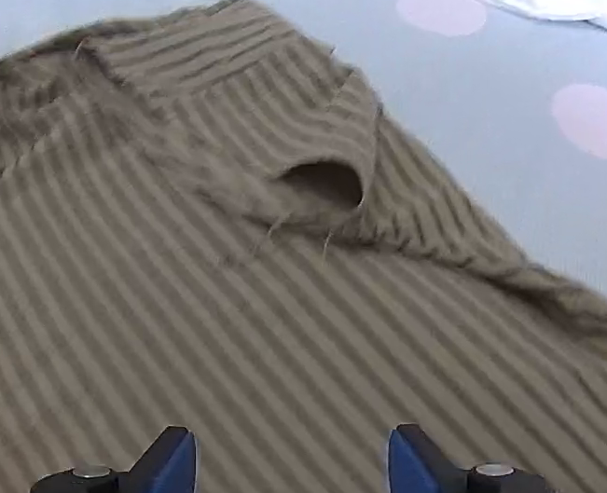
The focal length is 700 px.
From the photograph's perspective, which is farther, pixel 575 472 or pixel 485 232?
pixel 485 232

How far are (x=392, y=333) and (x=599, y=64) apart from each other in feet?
0.98

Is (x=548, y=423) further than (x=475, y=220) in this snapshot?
No

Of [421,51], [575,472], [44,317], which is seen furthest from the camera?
[421,51]

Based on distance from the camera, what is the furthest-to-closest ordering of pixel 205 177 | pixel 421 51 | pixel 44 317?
1. pixel 421 51
2. pixel 205 177
3. pixel 44 317

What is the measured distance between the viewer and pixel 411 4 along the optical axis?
501mm

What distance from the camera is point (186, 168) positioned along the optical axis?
0.36 m

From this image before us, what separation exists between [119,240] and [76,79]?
141mm

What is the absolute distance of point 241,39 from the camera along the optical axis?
1.373 feet

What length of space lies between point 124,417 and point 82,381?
0.03 m

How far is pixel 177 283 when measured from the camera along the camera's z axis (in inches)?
12.53

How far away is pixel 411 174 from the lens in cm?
35.8

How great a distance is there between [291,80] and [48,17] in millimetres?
216

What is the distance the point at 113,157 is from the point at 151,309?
10.5 centimetres

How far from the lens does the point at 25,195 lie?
35.3 cm

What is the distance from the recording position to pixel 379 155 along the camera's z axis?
36.8 centimetres

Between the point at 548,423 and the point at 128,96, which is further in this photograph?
the point at 128,96

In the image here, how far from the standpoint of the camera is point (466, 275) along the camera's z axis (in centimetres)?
32.4

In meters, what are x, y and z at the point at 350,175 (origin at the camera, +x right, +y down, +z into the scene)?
(0.023, -0.036, 0.347)

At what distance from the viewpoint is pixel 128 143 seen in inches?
14.76

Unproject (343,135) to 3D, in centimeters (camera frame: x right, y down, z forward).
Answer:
(2.0, -5.5, 34.2)

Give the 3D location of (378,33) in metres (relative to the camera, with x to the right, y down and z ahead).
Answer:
(0.053, -0.151, 0.474)

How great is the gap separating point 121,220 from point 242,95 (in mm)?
107
